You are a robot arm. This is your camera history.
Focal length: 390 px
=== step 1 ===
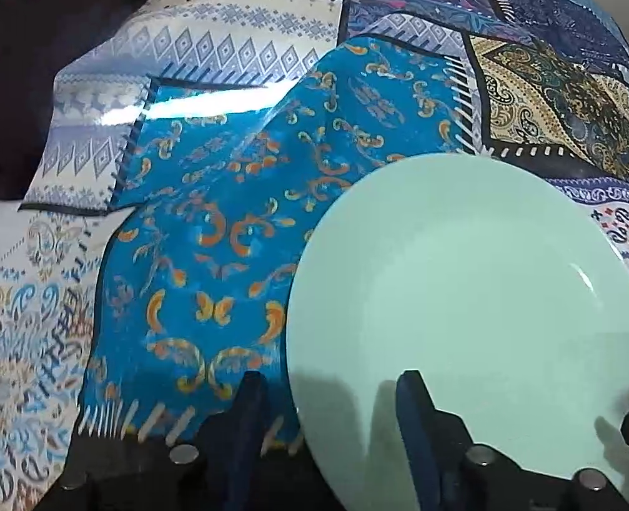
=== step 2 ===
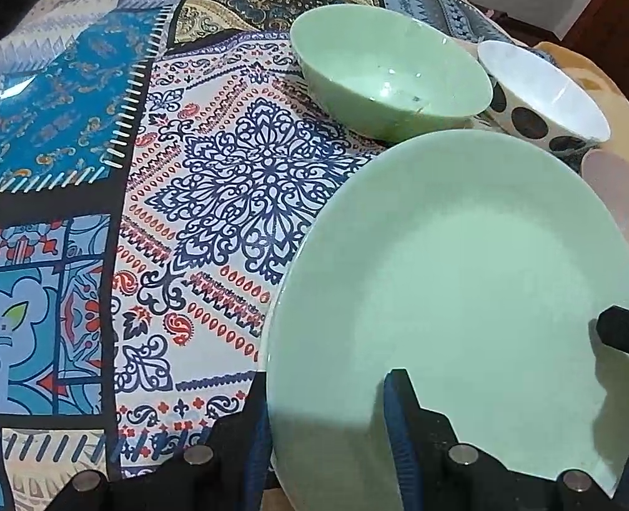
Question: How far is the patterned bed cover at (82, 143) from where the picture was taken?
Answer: Approximately 22.5 cm.

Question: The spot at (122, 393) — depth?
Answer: Approximately 15.3 cm.

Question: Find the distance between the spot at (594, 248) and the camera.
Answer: Approximately 15.4 cm.

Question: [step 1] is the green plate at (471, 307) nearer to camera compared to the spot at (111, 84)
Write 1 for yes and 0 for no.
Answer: 1

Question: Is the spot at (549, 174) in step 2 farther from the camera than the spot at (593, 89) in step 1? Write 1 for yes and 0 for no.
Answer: 0

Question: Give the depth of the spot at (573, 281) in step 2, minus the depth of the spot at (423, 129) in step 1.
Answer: -5.9 cm.

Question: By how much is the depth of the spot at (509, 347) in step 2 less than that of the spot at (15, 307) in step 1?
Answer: 5.7 cm.

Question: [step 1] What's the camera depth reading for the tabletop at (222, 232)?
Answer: Approximately 15.0 cm.

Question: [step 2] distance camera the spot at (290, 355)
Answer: Approximately 11.0 cm.

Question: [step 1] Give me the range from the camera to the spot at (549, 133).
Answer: Approximately 22.1 cm.

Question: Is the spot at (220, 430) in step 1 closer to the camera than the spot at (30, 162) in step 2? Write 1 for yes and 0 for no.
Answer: 1

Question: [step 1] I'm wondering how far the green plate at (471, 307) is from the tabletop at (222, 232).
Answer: Approximately 10.5 cm.

